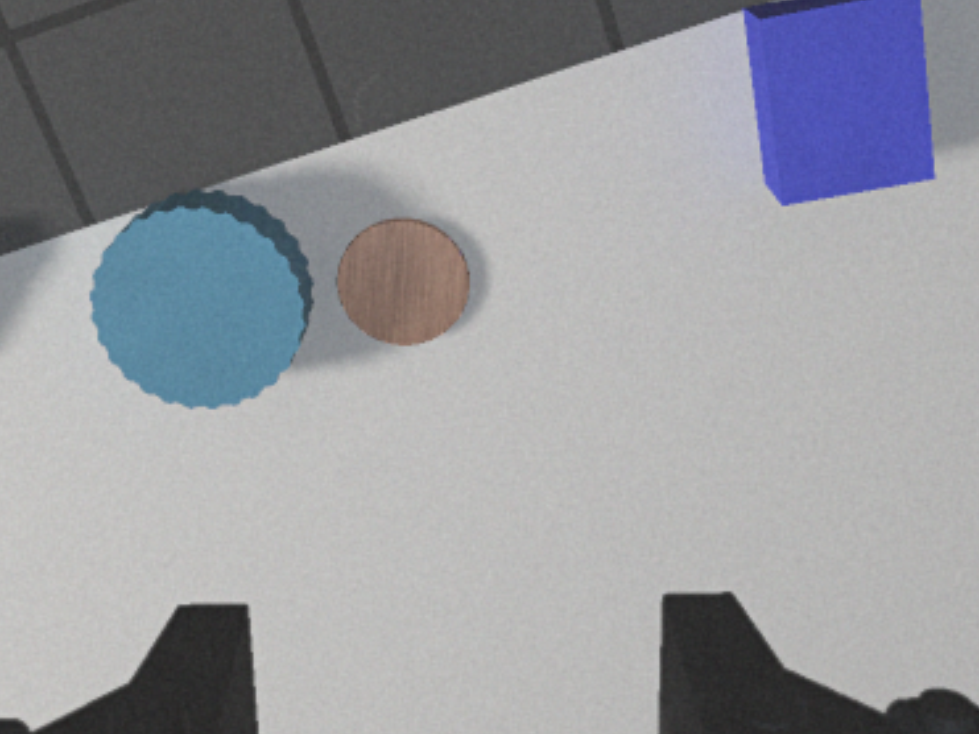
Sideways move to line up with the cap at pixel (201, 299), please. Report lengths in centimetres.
Looks like 4.6 cm to the left.
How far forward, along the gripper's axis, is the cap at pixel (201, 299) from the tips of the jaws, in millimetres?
Still 107 mm.
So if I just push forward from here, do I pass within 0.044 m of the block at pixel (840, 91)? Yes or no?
no
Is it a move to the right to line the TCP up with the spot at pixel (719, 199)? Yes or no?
yes
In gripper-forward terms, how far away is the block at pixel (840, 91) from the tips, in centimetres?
9.7 cm along the approach axis.
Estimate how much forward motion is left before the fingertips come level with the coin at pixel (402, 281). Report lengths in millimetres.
Roughly 117 mm ahead of the tips.
